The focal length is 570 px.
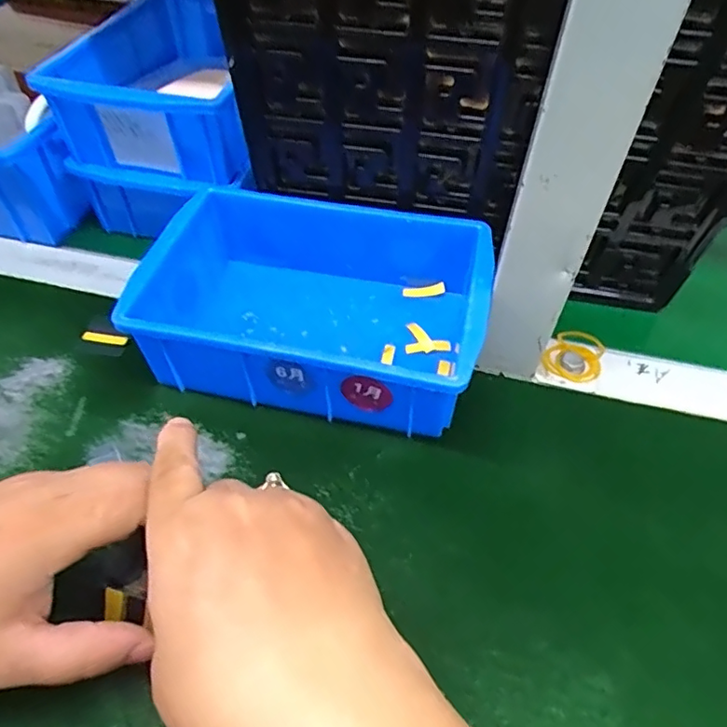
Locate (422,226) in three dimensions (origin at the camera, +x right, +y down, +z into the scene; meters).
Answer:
(0.038, -0.089, 0.369)

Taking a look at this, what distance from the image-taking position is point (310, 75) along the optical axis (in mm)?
313

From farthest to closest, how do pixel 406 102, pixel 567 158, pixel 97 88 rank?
pixel 97 88, pixel 406 102, pixel 567 158

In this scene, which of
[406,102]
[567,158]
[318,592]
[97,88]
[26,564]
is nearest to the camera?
[318,592]

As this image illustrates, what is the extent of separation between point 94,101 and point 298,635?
35.0 centimetres

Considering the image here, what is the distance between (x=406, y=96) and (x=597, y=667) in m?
0.302

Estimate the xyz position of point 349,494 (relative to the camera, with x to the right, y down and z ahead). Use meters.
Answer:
(-0.007, 0.071, 0.312)

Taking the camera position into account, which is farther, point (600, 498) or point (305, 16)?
point (600, 498)

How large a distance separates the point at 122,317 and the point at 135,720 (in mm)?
190

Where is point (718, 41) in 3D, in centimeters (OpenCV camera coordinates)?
(16.3, -14.8, 26.3)

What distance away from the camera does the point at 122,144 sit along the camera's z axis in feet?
1.316

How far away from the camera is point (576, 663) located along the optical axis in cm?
26.5

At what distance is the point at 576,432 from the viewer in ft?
1.162

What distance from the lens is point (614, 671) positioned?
0.264 meters

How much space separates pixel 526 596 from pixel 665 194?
9.46 inches

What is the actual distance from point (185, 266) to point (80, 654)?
230mm

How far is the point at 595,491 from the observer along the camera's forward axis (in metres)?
0.331

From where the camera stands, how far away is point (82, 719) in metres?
0.248

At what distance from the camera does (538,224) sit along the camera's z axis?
282mm

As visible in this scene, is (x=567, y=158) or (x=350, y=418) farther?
(x=350, y=418)

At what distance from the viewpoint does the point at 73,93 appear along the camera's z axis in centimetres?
36.4

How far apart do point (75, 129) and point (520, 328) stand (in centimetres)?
33.2

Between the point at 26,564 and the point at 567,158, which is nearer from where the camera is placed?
the point at 26,564
